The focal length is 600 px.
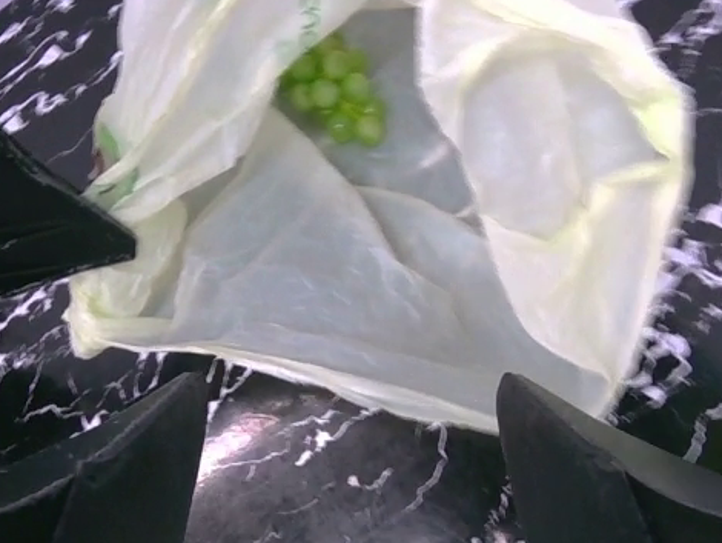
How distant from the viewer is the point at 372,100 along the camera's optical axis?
0.389 m

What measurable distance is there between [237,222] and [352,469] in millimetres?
157

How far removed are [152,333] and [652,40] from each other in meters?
0.354

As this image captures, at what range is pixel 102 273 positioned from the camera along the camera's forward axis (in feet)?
0.949

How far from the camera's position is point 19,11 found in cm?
49.9

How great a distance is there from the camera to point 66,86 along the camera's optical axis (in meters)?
0.467

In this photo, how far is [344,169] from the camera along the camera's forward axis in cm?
39.9

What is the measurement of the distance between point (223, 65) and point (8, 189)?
0.367 ft

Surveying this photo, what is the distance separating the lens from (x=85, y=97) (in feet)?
1.511

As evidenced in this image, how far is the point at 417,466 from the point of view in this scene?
1.114ft

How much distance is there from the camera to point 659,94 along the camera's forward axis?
209 millimetres

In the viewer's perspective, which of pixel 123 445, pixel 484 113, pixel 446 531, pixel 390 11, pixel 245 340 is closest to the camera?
pixel 123 445

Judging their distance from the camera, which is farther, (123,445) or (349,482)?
(349,482)

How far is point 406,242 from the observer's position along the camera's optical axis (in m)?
0.373

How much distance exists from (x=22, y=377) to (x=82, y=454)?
363 mm

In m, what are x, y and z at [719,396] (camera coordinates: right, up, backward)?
(0.196, -0.068, -0.323)

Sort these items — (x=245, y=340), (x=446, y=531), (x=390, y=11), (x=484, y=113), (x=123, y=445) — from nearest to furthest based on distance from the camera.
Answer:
(x=123, y=445) < (x=484, y=113) < (x=245, y=340) < (x=446, y=531) < (x=390, y=11)

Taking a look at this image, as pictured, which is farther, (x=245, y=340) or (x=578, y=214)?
(x=245, y=340)

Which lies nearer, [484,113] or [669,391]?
[484,113]

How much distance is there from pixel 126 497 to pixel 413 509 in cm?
26.6

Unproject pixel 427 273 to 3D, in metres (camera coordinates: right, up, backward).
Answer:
(0.040, -0.001, -0.365)

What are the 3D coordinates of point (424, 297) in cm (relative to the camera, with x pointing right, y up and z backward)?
(3.5, -1.5, -33.3)

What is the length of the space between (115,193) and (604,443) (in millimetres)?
248
